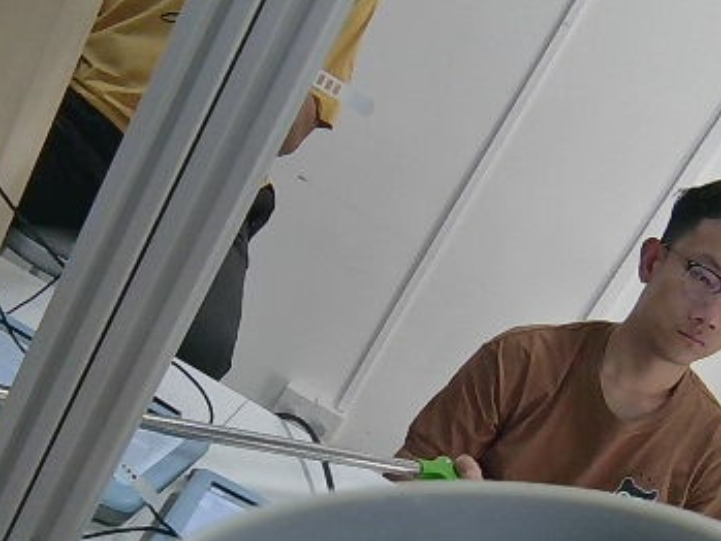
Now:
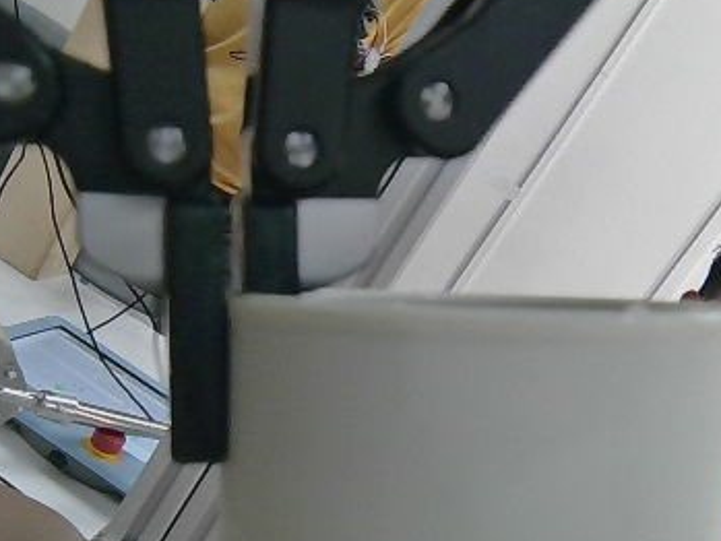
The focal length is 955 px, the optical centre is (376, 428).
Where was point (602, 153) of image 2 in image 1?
[568, 108]
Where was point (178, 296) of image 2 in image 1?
moved
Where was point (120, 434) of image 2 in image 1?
hidden
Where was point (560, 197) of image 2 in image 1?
[528, 156]
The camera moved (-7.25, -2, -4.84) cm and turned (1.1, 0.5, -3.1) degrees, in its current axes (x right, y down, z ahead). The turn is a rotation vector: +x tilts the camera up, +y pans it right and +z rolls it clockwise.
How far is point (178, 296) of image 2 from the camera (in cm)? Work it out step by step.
In image 1: it moved, so can't triangulate
Depth ≈ 12.6 cm
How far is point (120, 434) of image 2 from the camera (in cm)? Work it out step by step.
In image 1: hidden, so can't triangulate
Depth ≈ 85.6 cm
